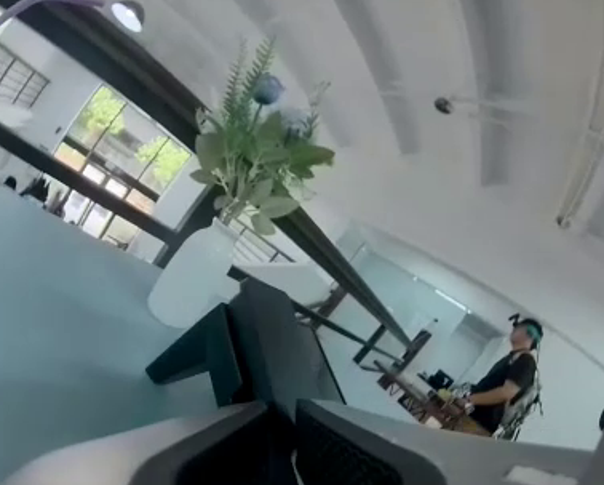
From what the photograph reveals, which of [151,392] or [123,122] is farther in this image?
[123,122]

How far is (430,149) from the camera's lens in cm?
364.0

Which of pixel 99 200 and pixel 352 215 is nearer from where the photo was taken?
pixel 99 200

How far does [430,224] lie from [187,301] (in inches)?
151.48

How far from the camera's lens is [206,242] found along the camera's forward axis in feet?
0.840

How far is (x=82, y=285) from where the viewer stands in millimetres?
193

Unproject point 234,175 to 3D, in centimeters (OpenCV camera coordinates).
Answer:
(-7.9, -8.1, 27.8)

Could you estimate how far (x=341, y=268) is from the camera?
849 mm

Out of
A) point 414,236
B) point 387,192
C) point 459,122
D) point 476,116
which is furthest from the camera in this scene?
point 387,192

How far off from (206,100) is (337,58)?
3.397m

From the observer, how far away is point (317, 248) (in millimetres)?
726

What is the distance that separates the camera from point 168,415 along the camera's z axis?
13.7 cm

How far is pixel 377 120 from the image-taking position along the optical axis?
154.70 inches

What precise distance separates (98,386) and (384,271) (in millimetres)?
5675

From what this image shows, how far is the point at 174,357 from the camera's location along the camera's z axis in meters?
0.150

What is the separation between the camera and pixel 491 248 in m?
2.829

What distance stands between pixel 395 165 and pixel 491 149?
176.2 centimetres

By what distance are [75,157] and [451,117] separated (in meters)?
7.724

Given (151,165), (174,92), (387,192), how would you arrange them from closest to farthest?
(174,92) < (387,192) < (151,165)

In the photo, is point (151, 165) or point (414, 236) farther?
point (151, 165)

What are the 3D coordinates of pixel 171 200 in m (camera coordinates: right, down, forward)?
(-3.488, -1.205, 6.031)

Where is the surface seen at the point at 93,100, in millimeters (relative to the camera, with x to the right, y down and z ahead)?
(-4709, -3526, 4169)

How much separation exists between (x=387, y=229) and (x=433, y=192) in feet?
3.107
